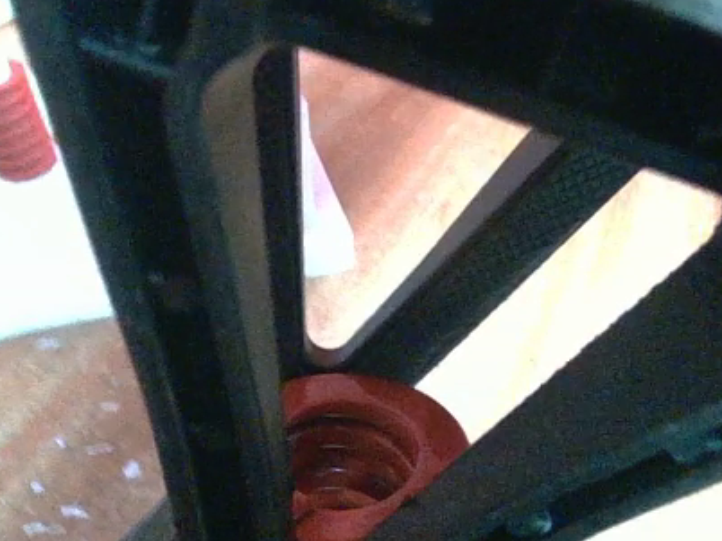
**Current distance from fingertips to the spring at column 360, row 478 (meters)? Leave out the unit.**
0.01

